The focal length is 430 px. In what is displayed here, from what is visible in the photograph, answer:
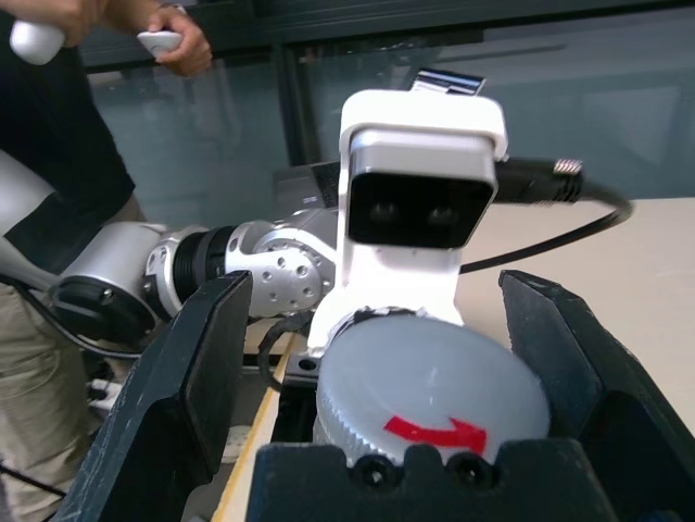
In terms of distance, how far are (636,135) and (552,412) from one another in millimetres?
1060

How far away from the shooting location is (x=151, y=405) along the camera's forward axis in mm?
73

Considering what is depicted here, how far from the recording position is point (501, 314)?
0.431 metres

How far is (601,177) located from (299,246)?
960mm

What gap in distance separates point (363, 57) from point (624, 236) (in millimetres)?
630

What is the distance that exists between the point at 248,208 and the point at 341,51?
1.509 ft

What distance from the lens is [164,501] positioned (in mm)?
74

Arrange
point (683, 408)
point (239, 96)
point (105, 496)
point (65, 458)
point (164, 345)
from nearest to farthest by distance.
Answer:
point (105, 496) → point (164, 345) → point (683, 408) → point (65, 458) → point (239, 96)

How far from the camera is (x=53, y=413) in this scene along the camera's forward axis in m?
0.669

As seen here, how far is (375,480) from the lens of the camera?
61mm

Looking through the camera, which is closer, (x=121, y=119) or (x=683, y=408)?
(x=683, y=408)

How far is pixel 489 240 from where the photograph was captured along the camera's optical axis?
0.572m

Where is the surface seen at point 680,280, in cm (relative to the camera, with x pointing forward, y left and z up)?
(44.4, -36.2, -1.8)

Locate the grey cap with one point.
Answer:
[436,398]

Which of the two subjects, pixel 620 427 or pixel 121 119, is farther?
pixel 121 119

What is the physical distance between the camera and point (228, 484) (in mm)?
288

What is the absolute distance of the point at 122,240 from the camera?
1.018 ft

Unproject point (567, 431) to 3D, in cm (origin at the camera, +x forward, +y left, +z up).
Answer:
(8.9, -4.8, -3.5)

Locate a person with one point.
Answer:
[65,131]
